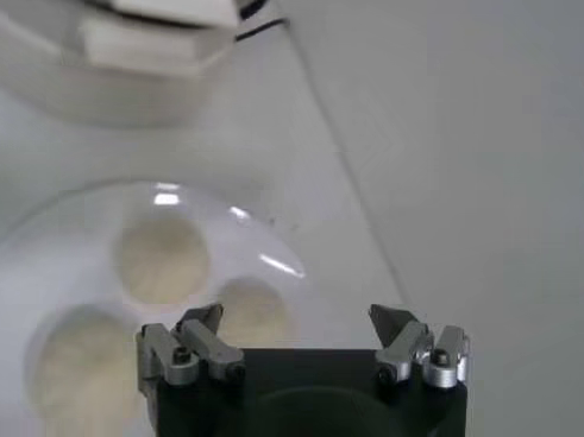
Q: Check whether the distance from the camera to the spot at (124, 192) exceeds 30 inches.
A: No
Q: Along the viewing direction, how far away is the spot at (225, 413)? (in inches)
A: 5.0 inches
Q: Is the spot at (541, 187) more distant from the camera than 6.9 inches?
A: Yes
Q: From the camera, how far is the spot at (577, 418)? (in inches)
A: 14.4 inches
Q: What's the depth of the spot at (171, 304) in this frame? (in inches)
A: 13.6 inches
